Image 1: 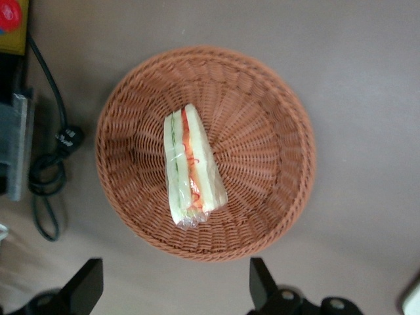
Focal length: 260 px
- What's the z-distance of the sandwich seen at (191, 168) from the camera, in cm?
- 29.4cm.
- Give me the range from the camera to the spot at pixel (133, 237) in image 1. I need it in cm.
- 44.4cm.
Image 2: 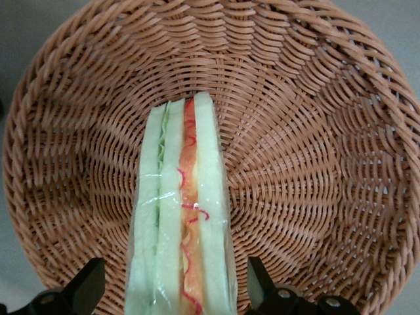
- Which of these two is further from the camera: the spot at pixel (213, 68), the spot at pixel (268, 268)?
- The spot at pixel (268, 268).
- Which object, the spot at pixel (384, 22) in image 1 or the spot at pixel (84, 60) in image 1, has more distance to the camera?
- The spot at pixel (84, 60) in image 1.
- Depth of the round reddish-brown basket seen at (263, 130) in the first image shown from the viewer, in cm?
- 35.5cm.
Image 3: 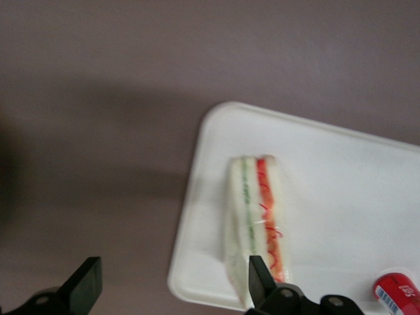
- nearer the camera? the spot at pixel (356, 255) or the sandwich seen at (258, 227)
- The sandwich seen at (258, 227).
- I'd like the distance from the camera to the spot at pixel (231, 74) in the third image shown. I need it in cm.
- 26.1cm.
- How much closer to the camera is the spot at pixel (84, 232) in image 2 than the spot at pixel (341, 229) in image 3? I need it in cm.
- 8.8cm.
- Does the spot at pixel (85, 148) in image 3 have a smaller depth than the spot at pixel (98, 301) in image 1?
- Yes.
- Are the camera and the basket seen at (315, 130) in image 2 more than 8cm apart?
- Yes.
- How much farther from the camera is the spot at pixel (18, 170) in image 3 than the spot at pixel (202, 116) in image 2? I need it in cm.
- 12.6cm.
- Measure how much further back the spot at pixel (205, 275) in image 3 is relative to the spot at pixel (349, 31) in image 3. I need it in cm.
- 8.4cm.
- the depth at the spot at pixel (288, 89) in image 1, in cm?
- 29.6cm.
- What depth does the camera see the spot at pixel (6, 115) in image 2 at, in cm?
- 22.7cm.
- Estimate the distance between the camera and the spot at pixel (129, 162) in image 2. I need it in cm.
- 21.7cm.
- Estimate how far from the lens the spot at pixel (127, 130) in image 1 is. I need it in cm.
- 36.9cm.
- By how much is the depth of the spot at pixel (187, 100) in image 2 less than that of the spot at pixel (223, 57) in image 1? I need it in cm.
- 9.6cm.
